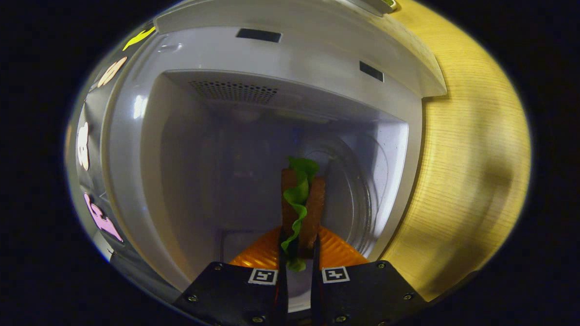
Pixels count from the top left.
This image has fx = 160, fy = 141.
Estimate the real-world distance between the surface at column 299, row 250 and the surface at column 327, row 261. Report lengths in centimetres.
2.6 centimetres

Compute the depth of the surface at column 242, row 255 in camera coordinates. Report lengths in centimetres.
7.9 centimetres

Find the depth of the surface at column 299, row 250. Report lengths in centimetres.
9.2 centimetres

